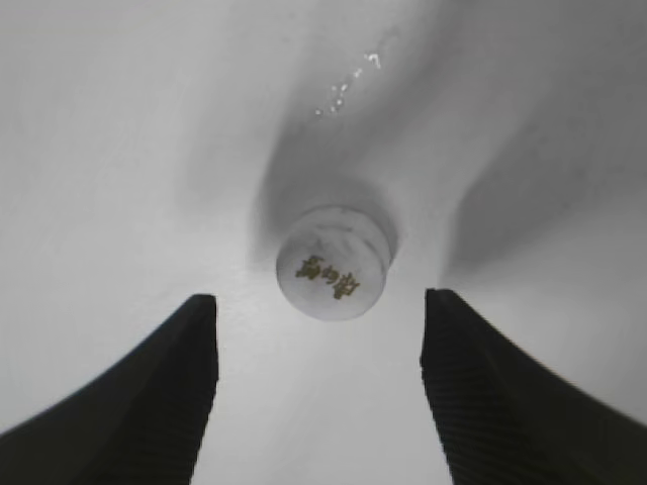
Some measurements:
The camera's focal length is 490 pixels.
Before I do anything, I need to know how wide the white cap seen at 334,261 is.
about 2.8 cm
